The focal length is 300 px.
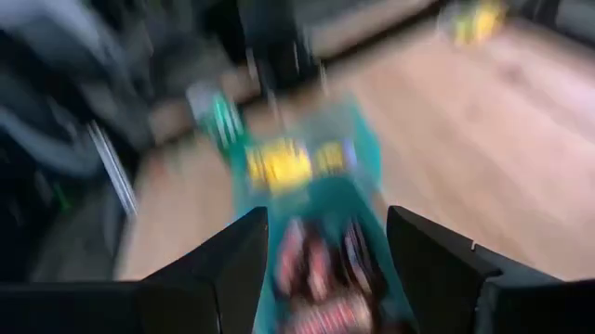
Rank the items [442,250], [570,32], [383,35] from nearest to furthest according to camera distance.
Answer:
[442,250] < [570,32] < [383,35]

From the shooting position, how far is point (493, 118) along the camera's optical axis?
38.1cm

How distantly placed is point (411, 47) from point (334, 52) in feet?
0.489

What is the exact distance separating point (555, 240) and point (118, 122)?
0.690 m

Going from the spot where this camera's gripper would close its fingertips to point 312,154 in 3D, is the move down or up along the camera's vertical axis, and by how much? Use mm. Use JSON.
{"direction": "up", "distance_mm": 36}

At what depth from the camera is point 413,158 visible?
388mm

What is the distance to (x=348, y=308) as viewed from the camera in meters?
0.250

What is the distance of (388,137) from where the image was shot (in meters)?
0.425

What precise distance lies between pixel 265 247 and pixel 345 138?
380mm

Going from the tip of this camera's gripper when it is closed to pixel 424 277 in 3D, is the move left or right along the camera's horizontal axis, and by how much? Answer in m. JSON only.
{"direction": "right", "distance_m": 0.021}

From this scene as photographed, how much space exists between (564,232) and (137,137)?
2.318 feet

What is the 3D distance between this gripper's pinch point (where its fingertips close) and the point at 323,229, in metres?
0.248

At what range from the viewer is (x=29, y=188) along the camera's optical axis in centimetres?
62.8

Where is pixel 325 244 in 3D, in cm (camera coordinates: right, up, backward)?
(2.4, -8.3, -32.5)

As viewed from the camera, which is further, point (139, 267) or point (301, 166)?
point (139, 267)

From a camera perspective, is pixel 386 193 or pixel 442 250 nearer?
pixel 442 250

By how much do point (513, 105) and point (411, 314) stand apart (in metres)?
0.298

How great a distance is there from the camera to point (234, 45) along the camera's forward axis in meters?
0.965

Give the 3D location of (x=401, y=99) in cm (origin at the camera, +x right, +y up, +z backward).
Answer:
(15.1, 10.4, -46.5)

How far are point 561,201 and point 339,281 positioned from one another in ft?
0.755

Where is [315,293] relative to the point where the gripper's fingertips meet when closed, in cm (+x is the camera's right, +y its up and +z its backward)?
(0.1, -9.7, -16.6)

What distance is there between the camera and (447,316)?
7.0 cm

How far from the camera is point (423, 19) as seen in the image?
573mm

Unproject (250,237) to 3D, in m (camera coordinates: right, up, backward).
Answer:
(-0.014, -0.019, -0.080)

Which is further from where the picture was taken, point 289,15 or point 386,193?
point 289,15

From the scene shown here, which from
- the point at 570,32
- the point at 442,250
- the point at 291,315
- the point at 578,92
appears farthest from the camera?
the point at 570,32

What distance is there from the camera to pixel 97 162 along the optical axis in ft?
2.186
